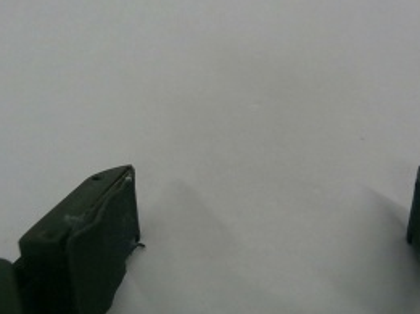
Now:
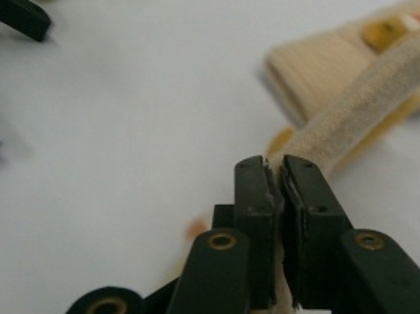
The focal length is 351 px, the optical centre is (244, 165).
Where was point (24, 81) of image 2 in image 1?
out of view
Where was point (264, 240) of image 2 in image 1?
on the gripper
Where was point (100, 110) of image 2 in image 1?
out of view
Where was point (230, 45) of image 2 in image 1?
out of view
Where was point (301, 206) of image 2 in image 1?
on the gripper
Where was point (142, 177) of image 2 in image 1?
out of view
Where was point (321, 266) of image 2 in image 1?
on the gripper
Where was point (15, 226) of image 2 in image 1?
out of view
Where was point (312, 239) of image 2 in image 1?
on the gripper
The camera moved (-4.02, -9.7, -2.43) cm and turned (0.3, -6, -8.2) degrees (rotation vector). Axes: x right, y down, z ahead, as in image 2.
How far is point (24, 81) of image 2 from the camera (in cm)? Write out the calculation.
Match in image 1: out of view, so can't triangulate
Estimated depth ≈ 22.6 cm
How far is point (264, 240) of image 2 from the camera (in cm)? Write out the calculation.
Match in image 1: it moves with the camera, so can't triangulate
Estimated depth ≈ 7.8 cm
